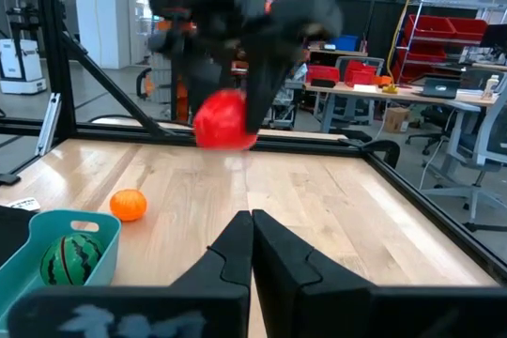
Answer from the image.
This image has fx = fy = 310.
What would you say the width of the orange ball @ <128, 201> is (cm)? 5.1cm.
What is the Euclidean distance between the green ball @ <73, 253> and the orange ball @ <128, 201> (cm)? 14.6cm.
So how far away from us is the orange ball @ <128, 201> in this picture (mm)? 433mm.
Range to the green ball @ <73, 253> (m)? 0.293m.
